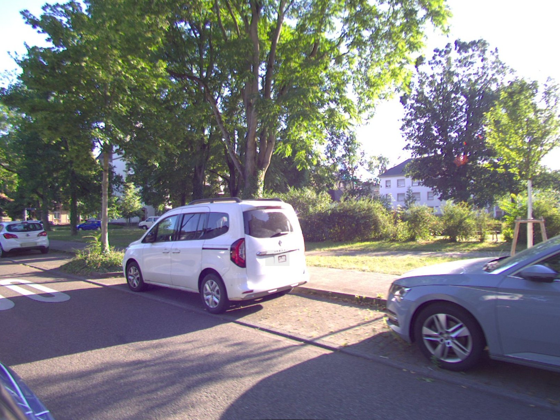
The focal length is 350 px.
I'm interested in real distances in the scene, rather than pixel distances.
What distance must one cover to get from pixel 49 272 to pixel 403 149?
58645mm

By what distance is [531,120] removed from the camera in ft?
27.4

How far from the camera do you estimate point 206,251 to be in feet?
18.9

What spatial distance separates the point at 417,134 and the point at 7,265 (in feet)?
182

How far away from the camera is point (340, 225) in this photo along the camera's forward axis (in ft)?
56.3

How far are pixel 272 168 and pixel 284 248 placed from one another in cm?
1689

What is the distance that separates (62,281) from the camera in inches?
349

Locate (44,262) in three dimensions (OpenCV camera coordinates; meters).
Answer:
(-8.50, 1.85, 12.87)

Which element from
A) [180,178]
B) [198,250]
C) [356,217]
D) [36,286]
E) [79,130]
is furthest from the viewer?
[180,178]

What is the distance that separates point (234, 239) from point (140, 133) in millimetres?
8310

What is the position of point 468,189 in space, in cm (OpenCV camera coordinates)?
(2797, -292, 5098)

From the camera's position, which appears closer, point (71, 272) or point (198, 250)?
point (198, 250)

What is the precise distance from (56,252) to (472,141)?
47115 mm

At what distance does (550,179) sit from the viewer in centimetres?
4971

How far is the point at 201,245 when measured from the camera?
5851 millimetres

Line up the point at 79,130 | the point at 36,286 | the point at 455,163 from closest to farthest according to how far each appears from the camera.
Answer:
the point at 36,286
the point at 79,130
the point at 455,163

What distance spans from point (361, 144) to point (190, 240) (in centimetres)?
2165

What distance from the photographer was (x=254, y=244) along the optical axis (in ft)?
17.9

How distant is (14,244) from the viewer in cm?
1494

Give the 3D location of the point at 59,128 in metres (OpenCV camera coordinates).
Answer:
(-6.05, -2.16, 9.78)

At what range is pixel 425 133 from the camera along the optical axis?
161 feet

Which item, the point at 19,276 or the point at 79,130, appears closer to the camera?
the point at 19,276

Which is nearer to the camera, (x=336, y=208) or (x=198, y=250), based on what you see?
(x=198, y=250)
